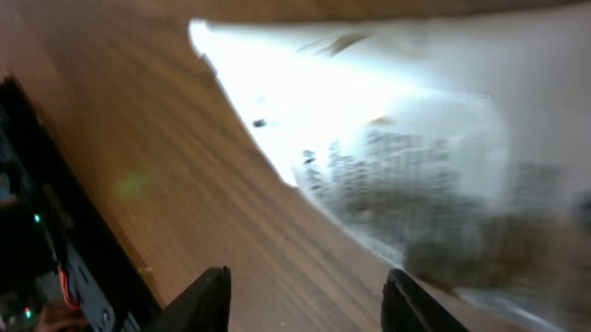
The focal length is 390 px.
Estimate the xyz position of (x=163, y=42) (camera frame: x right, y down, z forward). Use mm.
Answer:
(-65, -61, 190)

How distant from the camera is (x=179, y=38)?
0.181m

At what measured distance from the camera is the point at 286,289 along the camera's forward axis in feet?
0.615

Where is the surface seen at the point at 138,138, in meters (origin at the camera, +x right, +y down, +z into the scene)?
(-0.096, -0.017, 0.238)

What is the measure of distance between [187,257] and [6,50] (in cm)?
28.5

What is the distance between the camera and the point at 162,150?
8.81 inches

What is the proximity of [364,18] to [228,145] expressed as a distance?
0.091 metres

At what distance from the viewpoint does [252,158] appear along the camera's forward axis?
0.569 ft

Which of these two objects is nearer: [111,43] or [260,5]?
[260,5]

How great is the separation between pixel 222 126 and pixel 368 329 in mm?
108

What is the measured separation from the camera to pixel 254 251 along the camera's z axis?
19.5 centimetres

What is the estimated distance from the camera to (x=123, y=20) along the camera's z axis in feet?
0.685

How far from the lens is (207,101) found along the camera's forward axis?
182 mm

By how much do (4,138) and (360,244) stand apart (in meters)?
0.338

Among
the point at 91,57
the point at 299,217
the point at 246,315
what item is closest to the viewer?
the point at 299,217

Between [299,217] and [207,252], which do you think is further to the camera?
[207,252]

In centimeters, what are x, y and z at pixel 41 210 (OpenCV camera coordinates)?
(-19.9, 3.4, 30.8)

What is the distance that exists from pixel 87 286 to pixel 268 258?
0.190 meters

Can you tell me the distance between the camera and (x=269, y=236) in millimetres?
183

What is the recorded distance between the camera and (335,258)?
15.9cm

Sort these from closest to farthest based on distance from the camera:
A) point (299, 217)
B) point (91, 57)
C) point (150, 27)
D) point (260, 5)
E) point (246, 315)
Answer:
1. point (260, 5)
2. point (299, 217)
3. point (150, 27)
4. point (246, 315)
5. point (91, 57)

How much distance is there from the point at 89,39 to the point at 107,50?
2.2 centimetres
